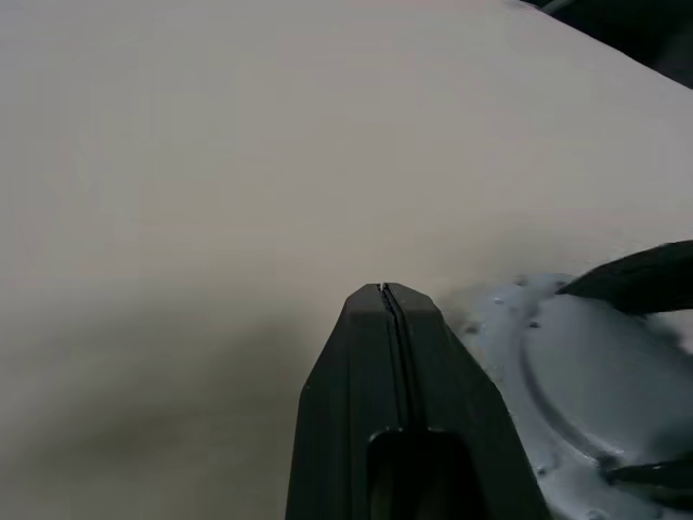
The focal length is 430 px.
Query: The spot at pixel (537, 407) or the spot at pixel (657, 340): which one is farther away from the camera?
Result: spot at pixel (657, 340)
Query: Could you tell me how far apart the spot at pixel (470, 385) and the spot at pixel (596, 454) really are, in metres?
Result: 0.085
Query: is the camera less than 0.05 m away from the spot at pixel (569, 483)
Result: No.
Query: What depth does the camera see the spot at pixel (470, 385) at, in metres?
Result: 0.062
